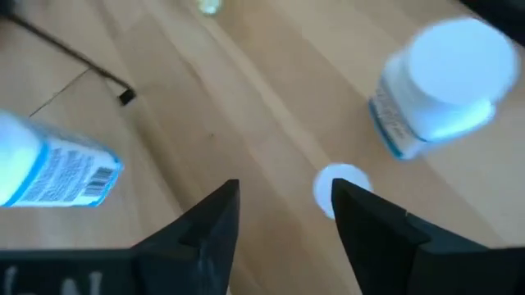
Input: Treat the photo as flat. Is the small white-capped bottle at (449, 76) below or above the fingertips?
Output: In the photo, the small white-capped bottle at (449, 76) is above the fingertips.
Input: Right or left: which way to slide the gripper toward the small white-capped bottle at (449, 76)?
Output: The small white-capped bottle at (449, 76)? right.
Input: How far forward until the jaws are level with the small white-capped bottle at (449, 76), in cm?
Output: About 1.4 centimeters along the axis.
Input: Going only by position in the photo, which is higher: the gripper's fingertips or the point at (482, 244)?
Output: The gripper's fingertips are higher in the photo.
